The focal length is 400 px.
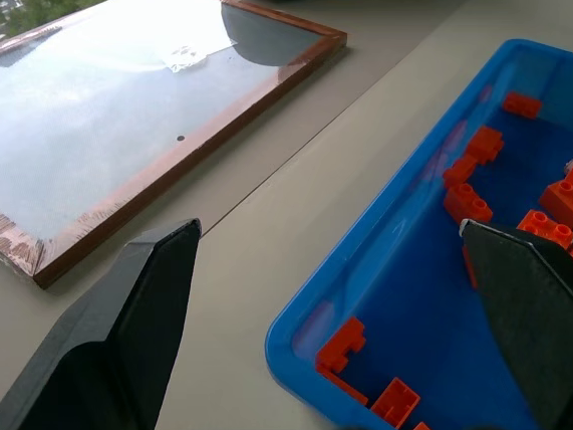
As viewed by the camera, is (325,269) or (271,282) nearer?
(325,269)

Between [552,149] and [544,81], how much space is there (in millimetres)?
59

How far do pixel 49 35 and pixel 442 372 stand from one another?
0.473 meters

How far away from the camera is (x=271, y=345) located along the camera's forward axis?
15.0cm

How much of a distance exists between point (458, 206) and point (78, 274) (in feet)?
0.768

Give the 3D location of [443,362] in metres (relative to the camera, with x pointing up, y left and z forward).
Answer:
(-0.072, -0.076, 0.188)

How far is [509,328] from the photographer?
8.1cm

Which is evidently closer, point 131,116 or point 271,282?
point 271,282

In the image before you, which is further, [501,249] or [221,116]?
[221,116]

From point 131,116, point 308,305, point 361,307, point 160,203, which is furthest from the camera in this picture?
point 131,116

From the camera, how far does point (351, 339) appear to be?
19.1 cm

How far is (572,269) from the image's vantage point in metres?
0.069

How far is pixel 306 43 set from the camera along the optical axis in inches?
15.36

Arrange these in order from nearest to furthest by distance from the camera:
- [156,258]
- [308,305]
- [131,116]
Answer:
1. [156,258]
2. [308,305]
3. [131,116]

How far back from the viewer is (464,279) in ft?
0.723

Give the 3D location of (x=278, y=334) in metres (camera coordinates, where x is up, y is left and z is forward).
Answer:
(-0.046, 0.003, 0.152)

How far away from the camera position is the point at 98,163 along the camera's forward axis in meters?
0.289

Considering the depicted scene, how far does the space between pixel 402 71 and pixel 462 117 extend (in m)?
0.141

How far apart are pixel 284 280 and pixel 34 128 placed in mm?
243

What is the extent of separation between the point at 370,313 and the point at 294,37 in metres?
0.304

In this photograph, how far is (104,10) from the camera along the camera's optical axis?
44.8cm

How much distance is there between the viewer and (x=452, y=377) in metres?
0.184

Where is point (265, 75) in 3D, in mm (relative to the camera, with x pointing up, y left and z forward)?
(126, 19, 357)
